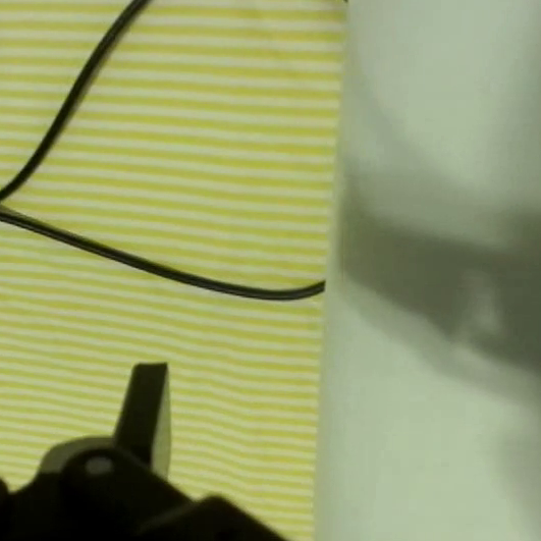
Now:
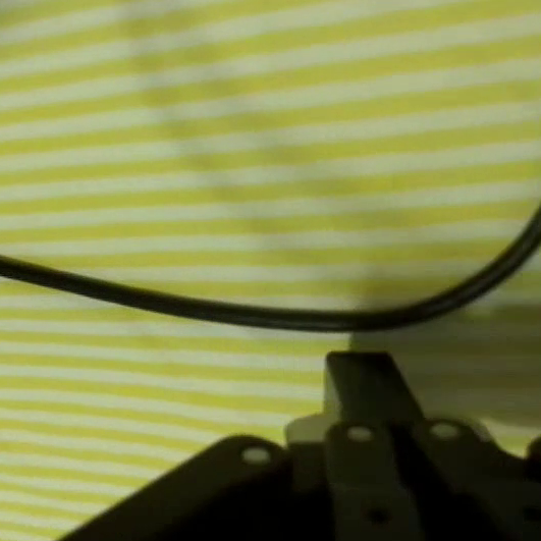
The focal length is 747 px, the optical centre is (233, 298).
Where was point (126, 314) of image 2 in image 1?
[150, 276]
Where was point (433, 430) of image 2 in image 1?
on the gripper
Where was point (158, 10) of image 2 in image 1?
[194, 137]
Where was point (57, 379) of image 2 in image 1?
[101, 306]
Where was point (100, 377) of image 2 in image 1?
[127, 307]
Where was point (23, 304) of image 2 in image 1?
[89, 263]
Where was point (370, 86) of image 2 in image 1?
[288, 192]
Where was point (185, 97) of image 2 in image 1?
[201, 179]
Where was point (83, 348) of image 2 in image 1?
[120, 291]
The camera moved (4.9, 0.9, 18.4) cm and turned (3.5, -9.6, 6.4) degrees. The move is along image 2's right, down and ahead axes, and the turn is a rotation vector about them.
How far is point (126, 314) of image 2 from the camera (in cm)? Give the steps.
Same point in image 1: (150, 276)
Lens distortion: small
Without the rotation = (150, 276) rotated by (-3.5, 9.6, -6.4) degrees = (276, 324)
Shift in x = 276 - 126 = 150 px
Pixels from centre = 276 - 233 = 43 px
Depth = (focal length * move right - pixels from centre * move ahead) / shift = (747 * 4.9 - 43 * 18.4) / 150 = (3660.3 - 791.2) / 150 = 2869.1 / 150 = 19.1 cm
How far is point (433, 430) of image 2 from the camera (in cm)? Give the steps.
Same point in image 1: it moves with the camera, so can't triangulate
Depth by eye ≈ 12.5 cm
